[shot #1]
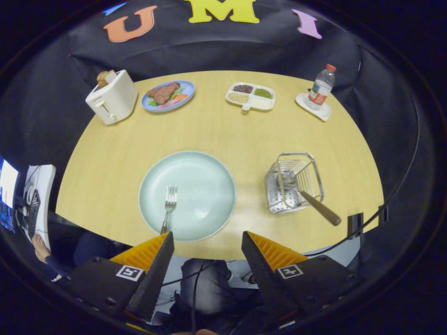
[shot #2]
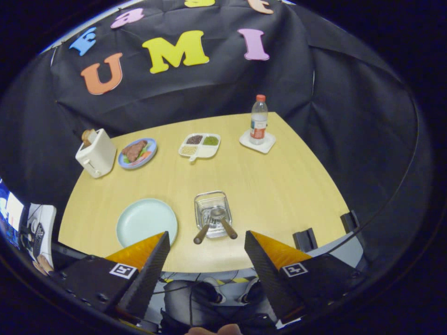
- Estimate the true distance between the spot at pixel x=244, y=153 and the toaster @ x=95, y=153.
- 60.4 cm
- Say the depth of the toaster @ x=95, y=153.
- 43.9 cm
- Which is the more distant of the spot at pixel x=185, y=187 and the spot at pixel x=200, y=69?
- The spot at pixel x=200, y=69
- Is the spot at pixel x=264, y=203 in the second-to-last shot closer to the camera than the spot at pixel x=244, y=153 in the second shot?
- Yes
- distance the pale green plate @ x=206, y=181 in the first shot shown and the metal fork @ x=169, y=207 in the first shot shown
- 10.1 cm
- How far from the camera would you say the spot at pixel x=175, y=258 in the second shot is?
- 30.2 cm
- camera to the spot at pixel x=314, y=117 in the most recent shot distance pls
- 89.6 cm
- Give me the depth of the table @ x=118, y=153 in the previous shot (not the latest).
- 35.7 cm
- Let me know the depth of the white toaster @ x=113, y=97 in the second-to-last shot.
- 31.2 cm
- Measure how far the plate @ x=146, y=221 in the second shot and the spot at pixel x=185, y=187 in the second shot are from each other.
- 17.7 cm
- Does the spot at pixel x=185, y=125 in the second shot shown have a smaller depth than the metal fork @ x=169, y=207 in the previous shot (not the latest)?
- No
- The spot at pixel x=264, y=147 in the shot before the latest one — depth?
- 36.3 cm
